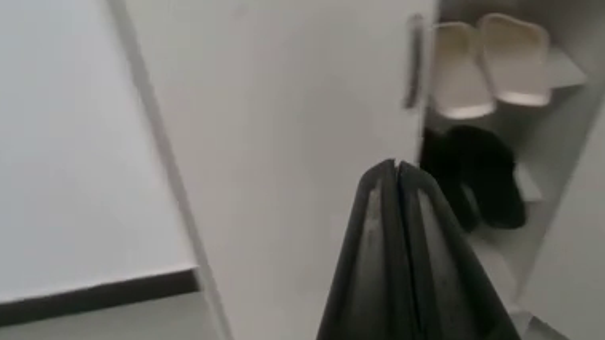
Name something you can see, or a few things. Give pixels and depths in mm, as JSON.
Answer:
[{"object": "slippers", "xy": [492, 58], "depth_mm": 563}, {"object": "closed door", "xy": [278, 131], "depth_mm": 454}]

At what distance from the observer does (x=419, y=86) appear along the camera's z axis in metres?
0.443

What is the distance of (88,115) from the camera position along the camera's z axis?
2.376 feet

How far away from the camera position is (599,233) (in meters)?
0.602

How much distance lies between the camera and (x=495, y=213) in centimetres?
66.9

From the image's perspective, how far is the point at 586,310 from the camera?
67.5cm

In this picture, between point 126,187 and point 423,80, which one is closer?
point 423,80

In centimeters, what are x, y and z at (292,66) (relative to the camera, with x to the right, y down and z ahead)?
(-0.7, -8.0, 41.4)

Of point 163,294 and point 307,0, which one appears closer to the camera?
point 307,0

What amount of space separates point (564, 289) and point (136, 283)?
70.6 cm

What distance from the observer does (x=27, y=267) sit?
2.925ft

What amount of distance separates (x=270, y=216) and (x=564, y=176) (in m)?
0.376

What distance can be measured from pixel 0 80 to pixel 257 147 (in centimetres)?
39.9

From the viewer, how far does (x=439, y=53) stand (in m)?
0.565

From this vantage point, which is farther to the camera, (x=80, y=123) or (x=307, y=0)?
(x=80, y=123)

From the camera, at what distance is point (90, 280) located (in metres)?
0.931

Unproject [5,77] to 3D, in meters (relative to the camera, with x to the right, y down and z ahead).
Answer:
(-0.356, -0.110, 0.674)

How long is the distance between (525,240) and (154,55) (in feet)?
1.962
